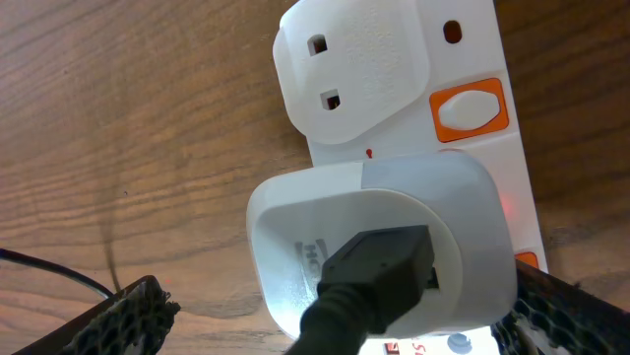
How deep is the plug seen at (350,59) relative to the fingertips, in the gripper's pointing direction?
3.3 cm
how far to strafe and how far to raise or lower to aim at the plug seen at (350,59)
right 1.2 cm; up 6.3 cm
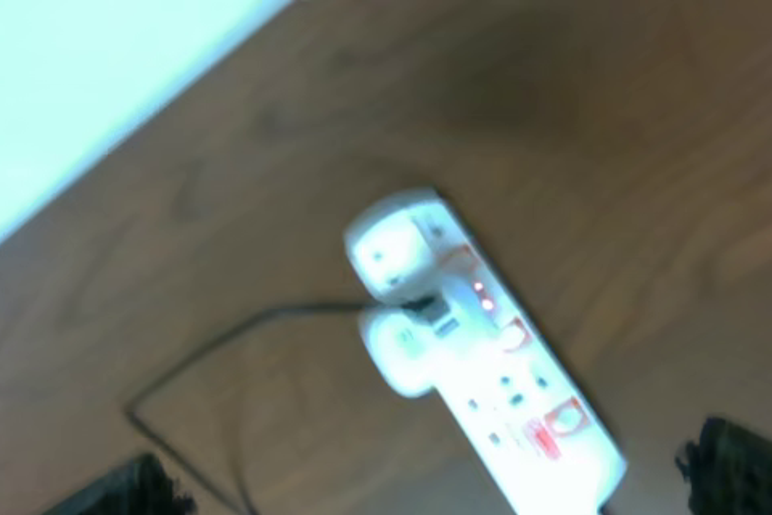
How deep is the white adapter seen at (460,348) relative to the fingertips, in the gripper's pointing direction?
16.5 cm
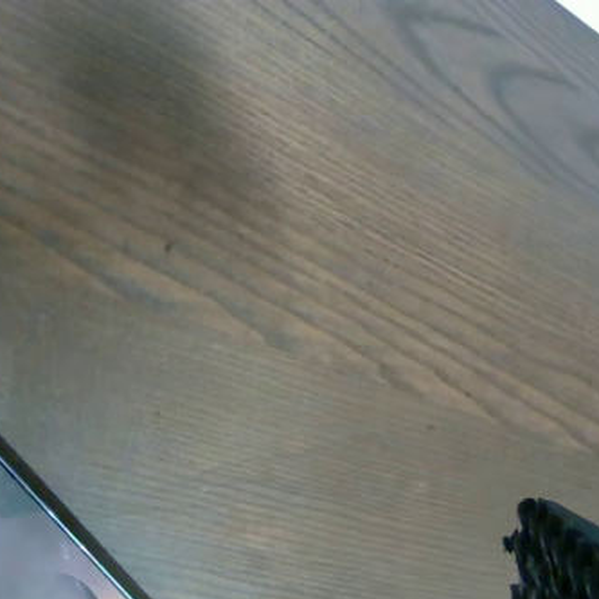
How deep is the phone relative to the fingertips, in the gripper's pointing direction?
10.8 cm
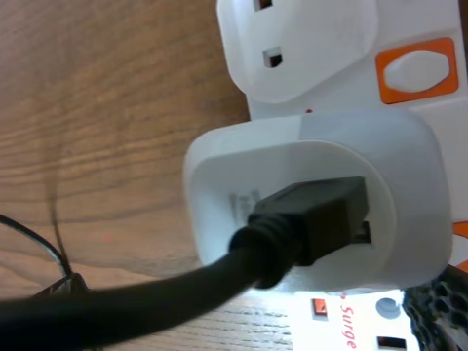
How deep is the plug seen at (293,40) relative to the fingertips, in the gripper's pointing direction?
3.3 cm
